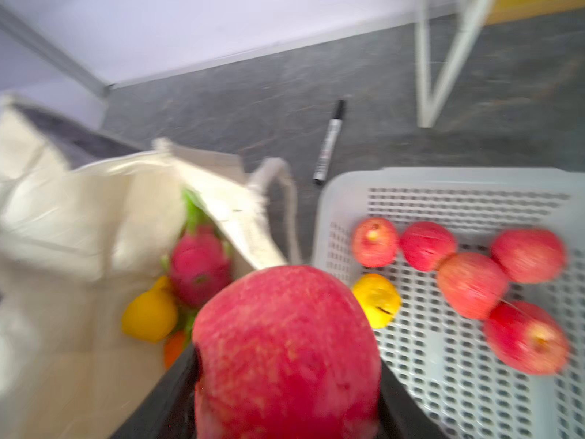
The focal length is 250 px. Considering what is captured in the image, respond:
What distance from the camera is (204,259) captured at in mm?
332

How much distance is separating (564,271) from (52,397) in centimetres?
51.8

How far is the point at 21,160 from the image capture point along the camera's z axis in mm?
190

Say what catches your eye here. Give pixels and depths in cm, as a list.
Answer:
- red apple (286, 323): 7.3 cm

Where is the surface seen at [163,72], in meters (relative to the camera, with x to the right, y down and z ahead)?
(-0.309, -0.329, 0.556)

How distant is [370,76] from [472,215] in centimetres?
25.6

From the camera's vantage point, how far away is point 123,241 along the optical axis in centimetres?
32.9

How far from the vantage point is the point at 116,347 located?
1.019 feet

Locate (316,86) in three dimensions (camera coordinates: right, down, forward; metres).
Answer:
(0.041, -0.218, 0.430)

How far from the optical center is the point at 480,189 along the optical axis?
0.802ft

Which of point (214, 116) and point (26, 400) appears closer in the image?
point (26, 400)

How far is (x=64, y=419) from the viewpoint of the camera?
9.29 inches

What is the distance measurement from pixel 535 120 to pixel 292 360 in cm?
43.3

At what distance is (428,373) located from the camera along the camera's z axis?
301mm

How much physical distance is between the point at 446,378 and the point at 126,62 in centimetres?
81.3

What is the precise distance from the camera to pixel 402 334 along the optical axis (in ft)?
1.033

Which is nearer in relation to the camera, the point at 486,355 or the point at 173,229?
the point at 486,355

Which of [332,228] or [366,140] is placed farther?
[366,140]
